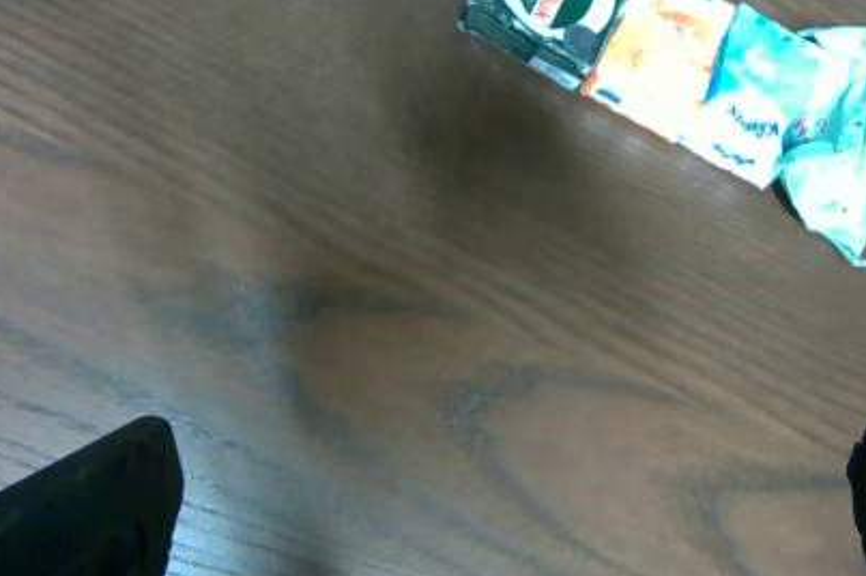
Question: How much does the wrist need to advance for the fingertips to be even with the green pack?
Answer: around 24.1 centimetres

Question: In which lateral direction, left or right, does the green pack sit relative to the gripper?
Answer: right

Question: My camera shows the green pack; should I move up or down in this frame to point straight at it?
Answer: up

